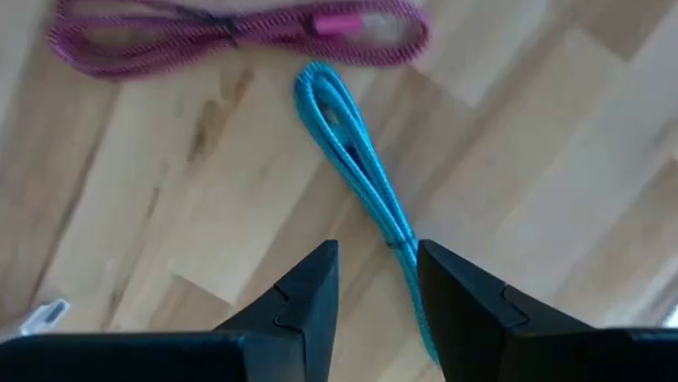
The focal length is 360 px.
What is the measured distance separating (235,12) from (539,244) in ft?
0.58

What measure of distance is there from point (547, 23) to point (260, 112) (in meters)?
0.13

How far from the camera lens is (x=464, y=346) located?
72mm

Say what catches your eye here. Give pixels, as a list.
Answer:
- thin braided teal cable (359, 175)

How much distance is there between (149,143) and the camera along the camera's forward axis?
0.16m

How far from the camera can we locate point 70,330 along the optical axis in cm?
19.0

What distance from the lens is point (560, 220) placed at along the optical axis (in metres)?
0.17

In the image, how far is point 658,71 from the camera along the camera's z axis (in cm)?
15.1

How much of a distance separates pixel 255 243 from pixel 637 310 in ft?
0.66

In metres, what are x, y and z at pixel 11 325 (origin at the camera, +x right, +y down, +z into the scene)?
(-0.170, 0.070, 0.188)

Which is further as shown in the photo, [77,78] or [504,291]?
[77,78]

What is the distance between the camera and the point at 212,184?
16.9cm

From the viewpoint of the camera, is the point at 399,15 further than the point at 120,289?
No

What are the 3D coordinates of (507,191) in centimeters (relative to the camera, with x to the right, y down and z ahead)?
(8.0, 0.0, 16.6)

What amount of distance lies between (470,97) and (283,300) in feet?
0.42

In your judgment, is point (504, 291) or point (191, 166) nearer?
point (504, 291)

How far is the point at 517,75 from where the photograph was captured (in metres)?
0.15

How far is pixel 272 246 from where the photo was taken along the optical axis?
6.91 inches
